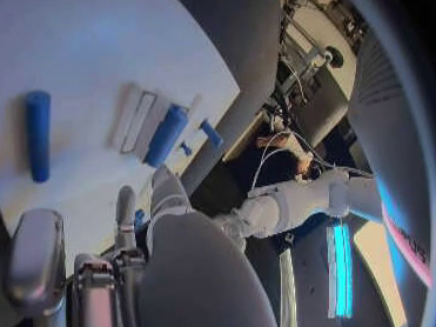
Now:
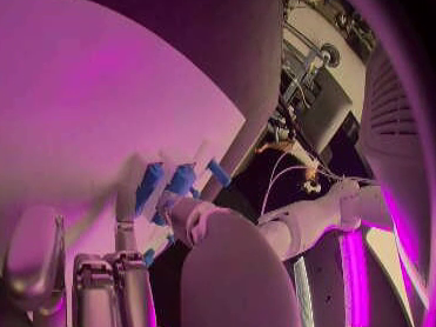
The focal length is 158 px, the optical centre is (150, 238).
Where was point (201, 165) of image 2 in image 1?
[194, 121]
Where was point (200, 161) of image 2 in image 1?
[193, 116]
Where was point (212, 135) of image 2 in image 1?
[207, 94]
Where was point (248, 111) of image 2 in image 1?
[243, 82]
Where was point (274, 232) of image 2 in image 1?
[263, 205]
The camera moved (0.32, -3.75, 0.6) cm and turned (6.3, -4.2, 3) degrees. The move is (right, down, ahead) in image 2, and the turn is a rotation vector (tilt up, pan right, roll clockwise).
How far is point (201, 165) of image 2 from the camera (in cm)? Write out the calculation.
Same point in image 1: (194, 121)
Lens distortion: too large to triangulate
Depth by eye ≈ 22.2 cm
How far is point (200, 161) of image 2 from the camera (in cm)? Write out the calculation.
Same point in image 1: (193, 116)
Lens distortion: too large to triangulate
Depth by eye ≈ 21.1 cm
